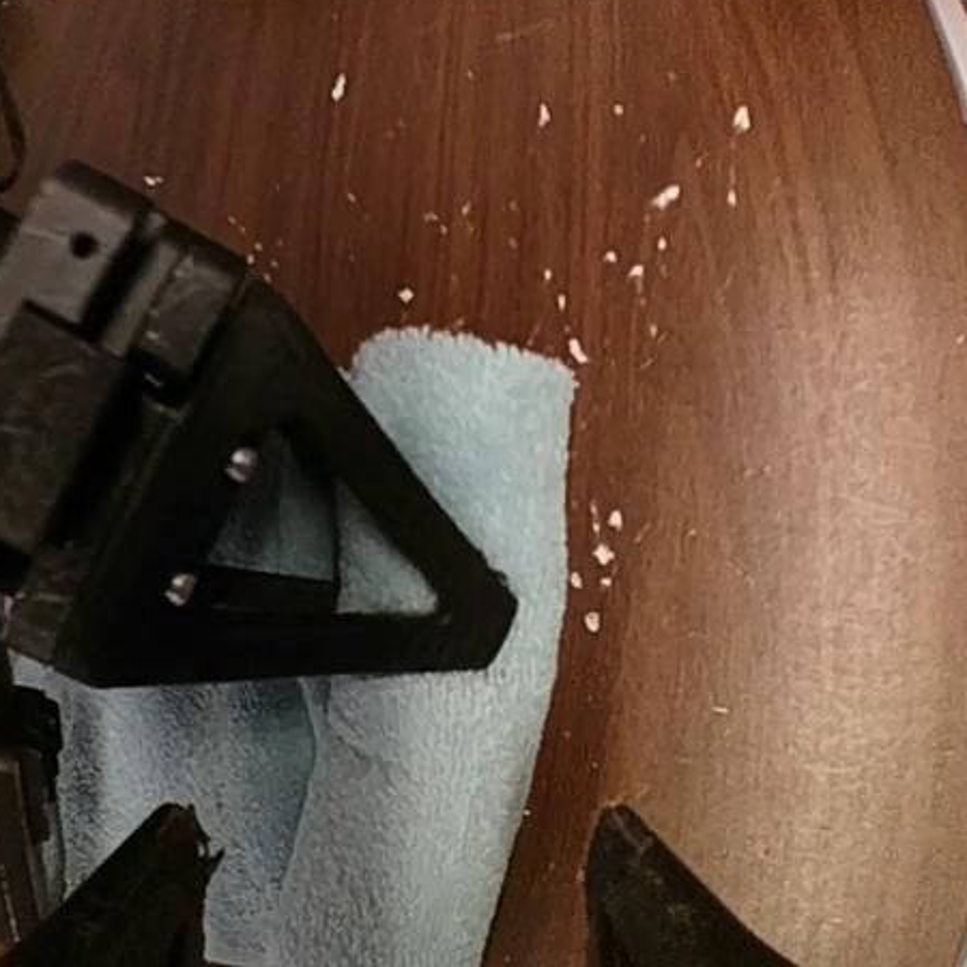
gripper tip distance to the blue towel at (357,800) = 58mm
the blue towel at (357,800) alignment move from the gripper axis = left by 7mm, down by 39mm
